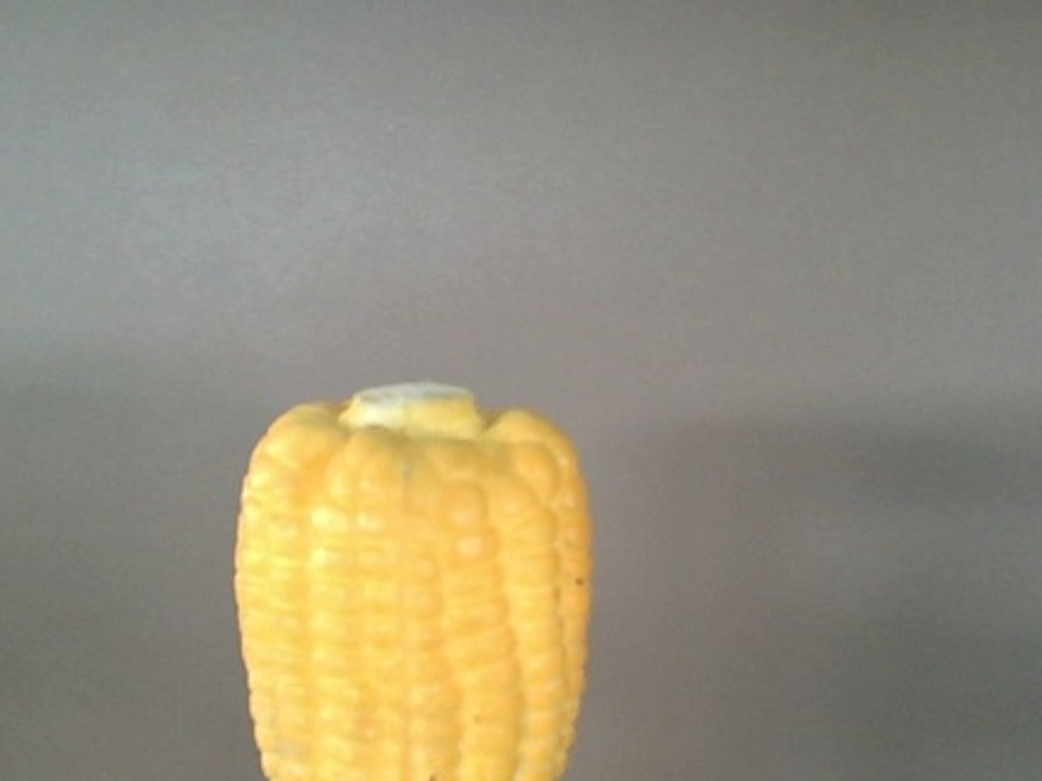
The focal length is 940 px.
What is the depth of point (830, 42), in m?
0.296
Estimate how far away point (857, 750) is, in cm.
33.4
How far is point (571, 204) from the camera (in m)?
0.320
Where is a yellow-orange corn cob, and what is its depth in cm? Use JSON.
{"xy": [414, 521], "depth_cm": 11.3}
